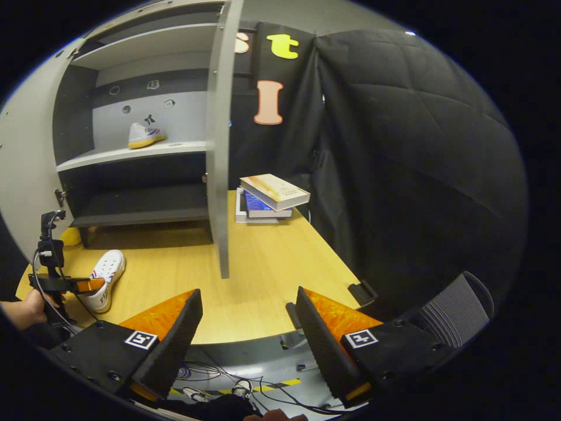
In camera coordinates, the point at (398, 153) has a depth of 23.6 in.
The point at (322, 272) is at a depth of 20.8 in.
The darker shelf at pixel (142, 205) is at a depth of 16.9 in.
